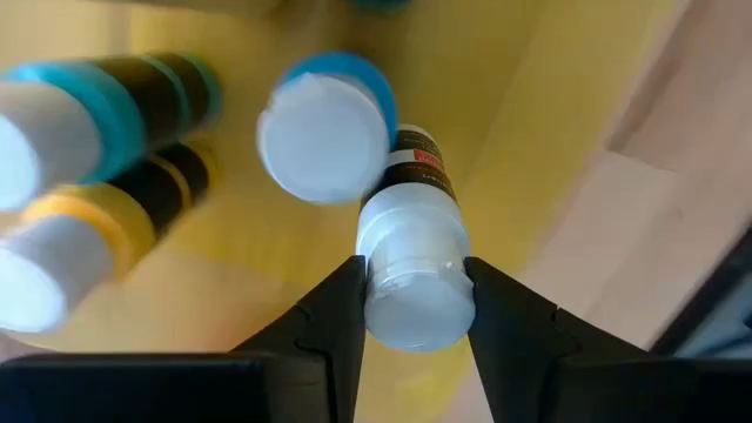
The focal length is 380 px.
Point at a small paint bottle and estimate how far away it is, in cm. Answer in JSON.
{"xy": [327, 121], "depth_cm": 7.7}
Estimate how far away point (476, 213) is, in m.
0.20
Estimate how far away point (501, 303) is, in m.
0.08
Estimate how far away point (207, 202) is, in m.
0.20
